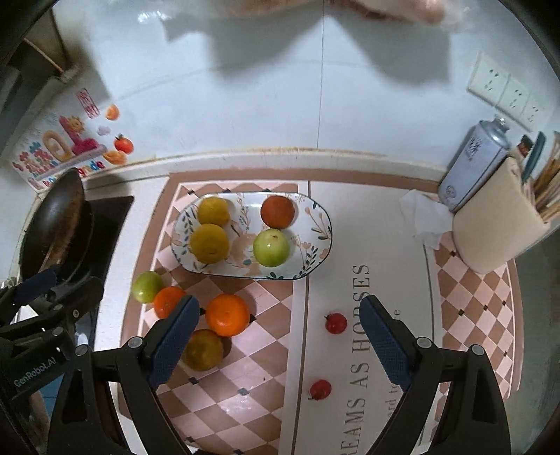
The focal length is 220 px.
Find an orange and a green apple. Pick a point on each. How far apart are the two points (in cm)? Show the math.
Orange: at (228, 316), depth ~ 26.7 cm
Green apple: at (271, 247), depth ~ 29.3 cm
Gap across the image ~ 10.8 cm
Depth gap = 29.3 - 26.7 = 2.6 cm
Straight-line distance = sqrt(gap across the image**2 + depth gap**2) = sqrt(10.8**2 + 2.6**2) = 11.1 cm
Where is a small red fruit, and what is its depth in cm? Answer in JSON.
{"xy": [337, 323], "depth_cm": 27.8}
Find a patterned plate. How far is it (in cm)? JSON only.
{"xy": [310, 231], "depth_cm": 35.8}
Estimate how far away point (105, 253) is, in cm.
37.3
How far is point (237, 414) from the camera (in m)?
0.240
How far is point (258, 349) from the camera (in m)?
0.289
